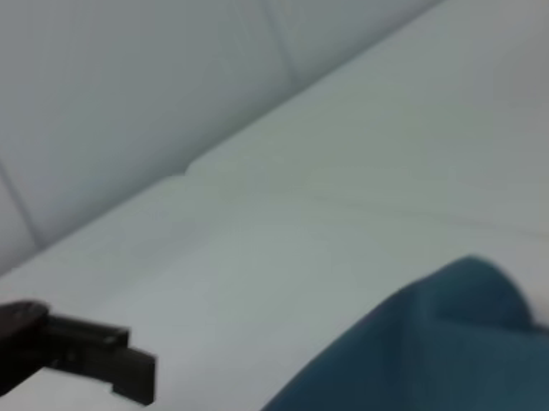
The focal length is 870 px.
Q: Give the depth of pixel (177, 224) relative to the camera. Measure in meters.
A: Its depth is about 0.85 m.
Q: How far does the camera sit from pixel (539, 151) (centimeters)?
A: Approximately 69 cm.
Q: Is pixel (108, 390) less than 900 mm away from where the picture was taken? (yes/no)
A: yes
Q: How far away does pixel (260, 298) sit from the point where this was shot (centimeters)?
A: The camera is 66 cm from pixel (260, 298).
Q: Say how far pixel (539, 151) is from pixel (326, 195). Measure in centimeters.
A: Around 18 cm.
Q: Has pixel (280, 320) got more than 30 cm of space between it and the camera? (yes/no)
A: yes
